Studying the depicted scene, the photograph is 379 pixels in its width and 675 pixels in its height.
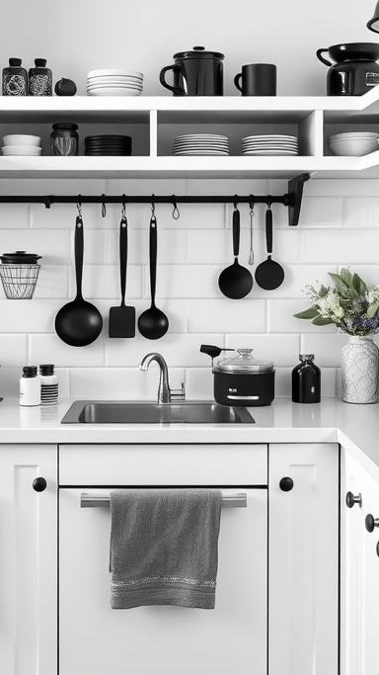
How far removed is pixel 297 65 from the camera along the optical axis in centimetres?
305

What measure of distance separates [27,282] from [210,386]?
0.72 m

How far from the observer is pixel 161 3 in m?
3.03

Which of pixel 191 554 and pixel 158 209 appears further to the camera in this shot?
pixel 158 209

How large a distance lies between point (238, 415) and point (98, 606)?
2.34ft

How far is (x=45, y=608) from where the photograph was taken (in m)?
2.53

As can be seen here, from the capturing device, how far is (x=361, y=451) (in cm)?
227

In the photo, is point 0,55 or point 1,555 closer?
point 1,555

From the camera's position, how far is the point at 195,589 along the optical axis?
2.46m

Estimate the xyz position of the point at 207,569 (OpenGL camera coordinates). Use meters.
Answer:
(0.05, -0.63, -2.47)

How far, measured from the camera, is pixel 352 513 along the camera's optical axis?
2.43 m

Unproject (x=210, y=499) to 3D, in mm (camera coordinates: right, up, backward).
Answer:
(58, -445, -2482)

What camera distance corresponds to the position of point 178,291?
10.2 feet

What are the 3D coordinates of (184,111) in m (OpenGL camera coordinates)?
(-0.02, 0.70, -2.79)

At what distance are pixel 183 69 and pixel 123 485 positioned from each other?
51.1 inches

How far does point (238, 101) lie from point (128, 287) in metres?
0.74

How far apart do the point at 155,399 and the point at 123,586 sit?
80 cm

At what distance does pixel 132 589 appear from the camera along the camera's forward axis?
246cm

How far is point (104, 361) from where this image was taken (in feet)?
10.2

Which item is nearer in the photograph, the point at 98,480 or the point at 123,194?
the point at 98,480

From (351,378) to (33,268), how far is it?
3.66 ft
